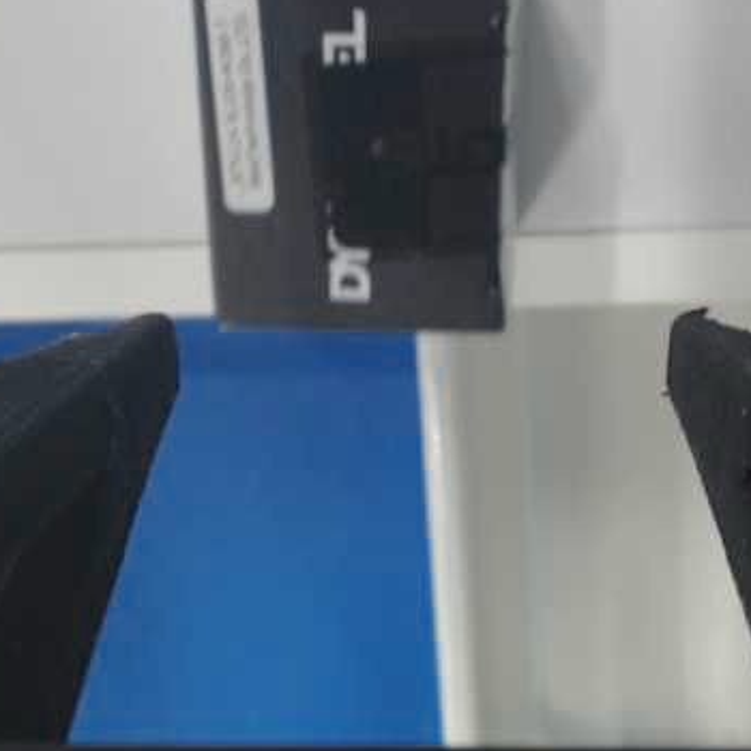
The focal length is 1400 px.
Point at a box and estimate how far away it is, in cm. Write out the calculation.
Position in the image: (350, 159)
Edges: (205, 131), (508, 134)
Span in pixels = √((508 - 205)² + (134 - 131)²) = 303 px
Real span ≈ 4.7 cm
Depth = focal length × real span / span in pixels = 1400 × 4.7 / 303 = 21.7 cm
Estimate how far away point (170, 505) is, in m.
0.397
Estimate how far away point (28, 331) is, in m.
0.379
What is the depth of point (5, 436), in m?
0.108
